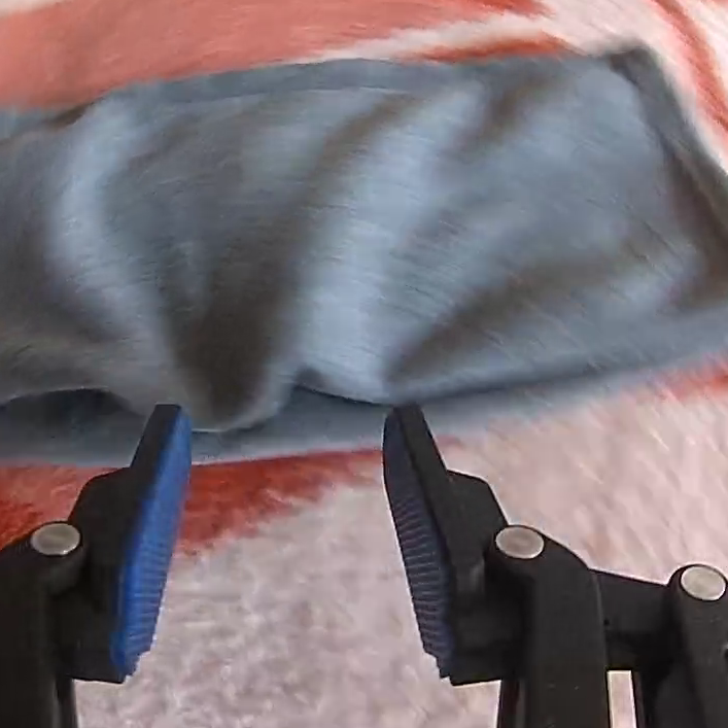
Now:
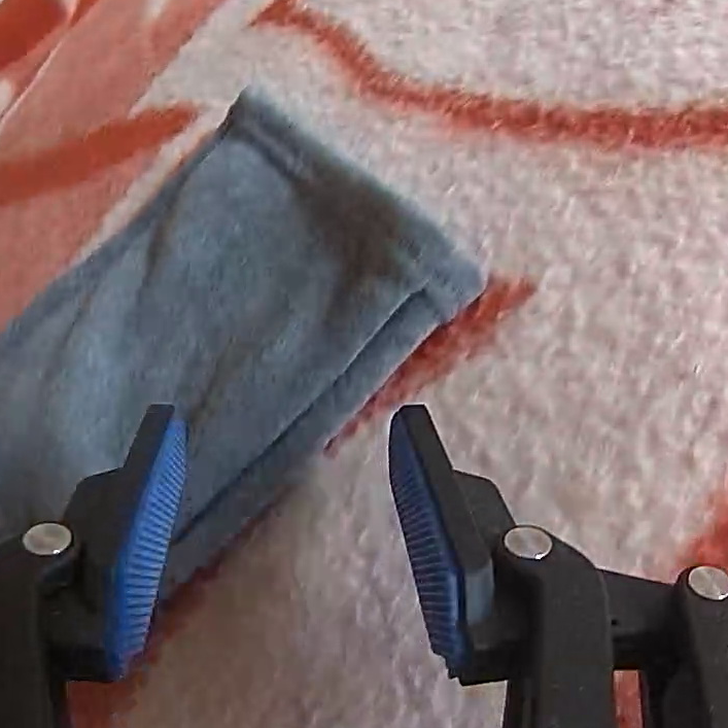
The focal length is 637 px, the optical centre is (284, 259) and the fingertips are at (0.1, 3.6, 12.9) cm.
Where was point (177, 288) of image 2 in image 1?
[522, 162]
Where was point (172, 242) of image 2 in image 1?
[529, 117]
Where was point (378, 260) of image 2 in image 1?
out of view
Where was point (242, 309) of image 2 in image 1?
[590, 227]
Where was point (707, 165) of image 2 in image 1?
out of view
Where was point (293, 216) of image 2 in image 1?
[661, 183]
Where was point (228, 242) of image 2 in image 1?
[587, 157]
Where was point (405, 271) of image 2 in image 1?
out of view
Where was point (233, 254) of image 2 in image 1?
[591, 172]
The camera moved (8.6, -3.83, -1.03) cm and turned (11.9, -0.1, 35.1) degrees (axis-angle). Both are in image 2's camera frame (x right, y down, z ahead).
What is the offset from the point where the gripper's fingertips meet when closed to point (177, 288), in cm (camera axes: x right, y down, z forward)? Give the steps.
Same point in image 1: (522, 162)
Lens distortion: large, but it has little effect on this depth
Corrected for the turn = (522, 162) rotated by (-11.9, 0.1, -35.1) degrees = (458, 171)
Shift in x = 458 − 177 = 281 px
Pixels from centre = 458 − 284 = 174 px
Depth = (focal length × move right − pixels from centre × move ahead) / shift = (637 × 8.6 − 174 × (-1.03)) / 281 = (5478.2 − (-179.22)) / 281 = 5657.42 / 281 = 20.1 cm
Right of the camera = (x − centre x) × depth / focal length = (177 − 284) × 20.1 / 637 = -3.4 cm
Down from the camera = (y − centre y) × depth / focal length = (288 − 259) × 20.1 / 637 = 0.9 cm
Offset = (right, down, depth) − fingertips = (-3.4, 0.9, 20.1) − (0.1, 3.6, 12.9) = (-3.5, -2.7, 7.2) cm
Between the fingers? no
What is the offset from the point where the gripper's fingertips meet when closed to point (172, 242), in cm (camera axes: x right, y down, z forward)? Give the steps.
Same point in image 1: (529, 117)
Lens distortion: large, but it has little effect on this depth
Corrected for the turn = (529, 117) rotated by (-11.9, 0.1, -35.1) degrees = (437, 134)
Shift in x = 437 − 172 = 265 px
Pixels from centre = 437 − 284 = 153 px
Depth = (focal length × move right − pixels from centre × move ahead) / shift = (637 × 8.6 − 153 × (-1.03)) / 265 = (5478.2 − (-157.59)) / 265 = 5635.79 / 265 = 21.3 cm
Right of the camera = (x − centre x) × depth / focal length = (172 − 284) × 21.3 / 637 = -3.7 cm
Down from the camera = (y − centre y) × depth / focal length = (242 − 259) × 21.3 / 637 = -0.6 cm
Offset = (right, down, depth) − fingertips = (-3.7, -0.6, 21.3) − (0.1, 3.6, 12.9) = (-3.8, -4.2, 8.4) cm
Between the fingers? no
